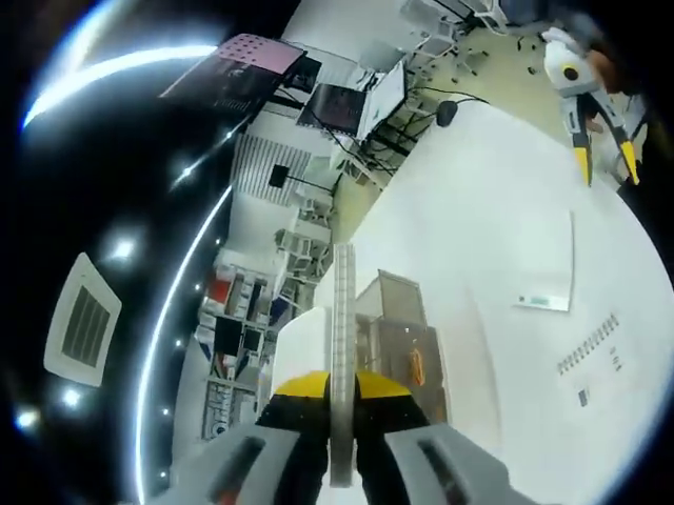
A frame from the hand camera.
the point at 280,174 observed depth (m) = 4.37
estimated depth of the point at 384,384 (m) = 0.09
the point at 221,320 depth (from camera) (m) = 2.48
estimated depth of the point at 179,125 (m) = 1.90
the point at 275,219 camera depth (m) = 5.32
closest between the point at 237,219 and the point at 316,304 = point at 316,304
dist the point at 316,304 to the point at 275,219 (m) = 4.64
